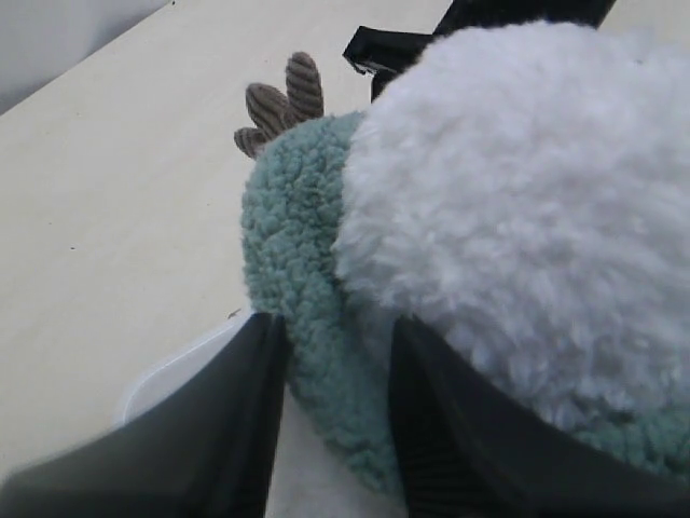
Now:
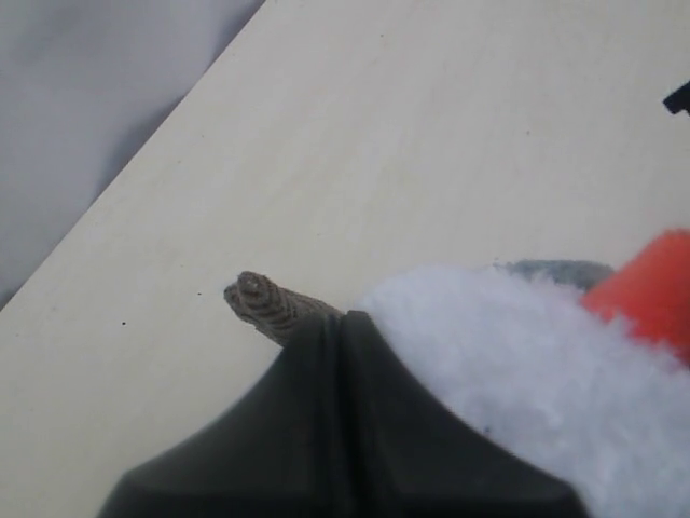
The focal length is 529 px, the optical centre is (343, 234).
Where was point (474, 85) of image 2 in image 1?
[357, 107]
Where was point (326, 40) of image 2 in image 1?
[219, 54]
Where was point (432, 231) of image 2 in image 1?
hidden
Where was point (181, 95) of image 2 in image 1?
[57, 74]
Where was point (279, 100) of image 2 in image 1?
[173, 92]
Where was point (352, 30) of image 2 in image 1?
[244, 51]
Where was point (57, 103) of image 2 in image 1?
out of view
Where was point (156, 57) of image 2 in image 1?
[41, 28]
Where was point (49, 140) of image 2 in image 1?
out of view
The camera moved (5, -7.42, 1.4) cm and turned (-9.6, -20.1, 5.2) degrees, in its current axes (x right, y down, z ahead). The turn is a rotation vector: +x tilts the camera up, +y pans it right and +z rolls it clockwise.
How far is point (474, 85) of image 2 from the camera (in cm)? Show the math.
Match in image 1: (357, 107)
Lens distortion: small
Without the rotation = (357, 107) rotated by (9.6, 20.1, -5.2) degrees = (542, -16)
Parallax in y = -16 − 85 = -101 px
Pixels from centre = -16 − 234 = -250 px
Depth = (focal length × move down − pixels from centre × move ahead) / parallax = (529 × (-7.42) − (-250) × 1.4) / (-101) = (-3925.18 − (-350)) / (-101) = -3575.18 / (-101) = 35.4 cm
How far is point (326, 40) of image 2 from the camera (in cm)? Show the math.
Match in image 1: (219, 54)
Lens distortion: small
Without the rotation = (219, 54) rotated by (9.6, 20.1, -5.2) degrees = (384, -42)
Parallax in y = -42 − 40 = -82 px
Pixels from centre = -42 − 234 = -276 px
Depth = (focal length × move down − pixels from centre × move ahead) / parallax = (529 × (-7.42) − (-276) × 1.4) / (-82) = (-3925.18 − (-386.4)) / (-82) = -3538.78 / (-82) = 43.2 cm
